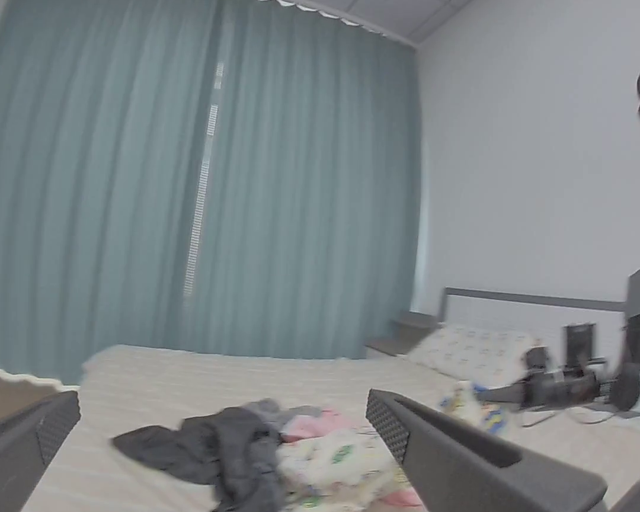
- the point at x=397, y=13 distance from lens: 2.1 m
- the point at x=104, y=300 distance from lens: 1.4 m
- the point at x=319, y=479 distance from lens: 0.5 m
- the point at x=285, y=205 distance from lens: 1.9 m
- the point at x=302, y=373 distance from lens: 1.4 m
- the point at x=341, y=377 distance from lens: 1.4 m
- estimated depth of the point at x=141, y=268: 1.5 m
